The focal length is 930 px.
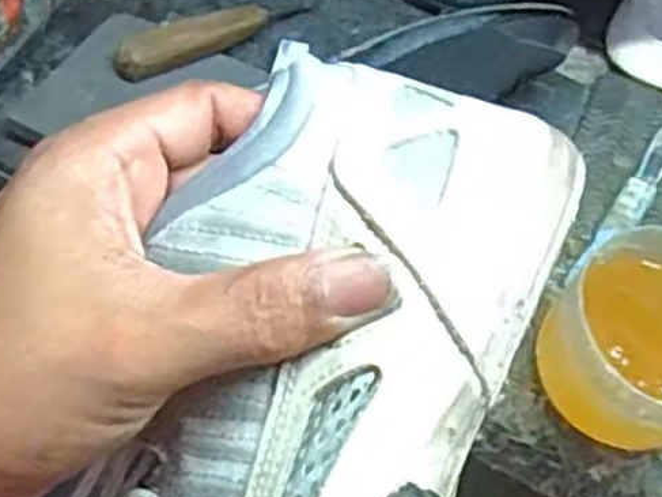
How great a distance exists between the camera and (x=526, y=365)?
1.659 feet

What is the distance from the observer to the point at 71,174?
21.9 cm

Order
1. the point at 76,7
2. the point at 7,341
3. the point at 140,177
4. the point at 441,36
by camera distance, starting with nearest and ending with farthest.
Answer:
the point at 7,341 < the point at 140,177 < the point at 441,36 < the point at 76,7

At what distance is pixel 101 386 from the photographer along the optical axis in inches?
8.07

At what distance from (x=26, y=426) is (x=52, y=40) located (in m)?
0.425

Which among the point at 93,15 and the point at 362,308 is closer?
the point at 362,308

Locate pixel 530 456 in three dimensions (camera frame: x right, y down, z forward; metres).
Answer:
(0.102, 0.108, 0.512)

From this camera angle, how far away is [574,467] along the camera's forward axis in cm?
50.0

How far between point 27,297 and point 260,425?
6.5 cm

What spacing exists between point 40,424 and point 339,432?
68mm

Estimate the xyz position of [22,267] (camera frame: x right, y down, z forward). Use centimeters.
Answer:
(-7.1, 0.4, 21.0)

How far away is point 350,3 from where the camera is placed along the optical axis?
0.634 meters

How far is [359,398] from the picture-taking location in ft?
0.724

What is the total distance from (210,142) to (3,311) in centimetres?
7.5

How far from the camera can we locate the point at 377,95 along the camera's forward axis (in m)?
0.256

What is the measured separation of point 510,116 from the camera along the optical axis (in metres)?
0.264

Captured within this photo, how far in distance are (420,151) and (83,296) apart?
0.308 ft

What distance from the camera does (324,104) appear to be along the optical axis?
25.0cm

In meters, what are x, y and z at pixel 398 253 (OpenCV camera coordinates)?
(0.016, 0.001, 0.231)

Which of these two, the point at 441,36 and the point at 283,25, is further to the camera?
the point at 283,25

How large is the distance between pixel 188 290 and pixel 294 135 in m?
0.054

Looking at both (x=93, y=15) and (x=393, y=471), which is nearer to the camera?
(x=393, y=471)

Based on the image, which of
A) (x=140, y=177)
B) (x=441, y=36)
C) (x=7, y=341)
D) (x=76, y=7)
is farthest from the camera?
(x=76, y=7)
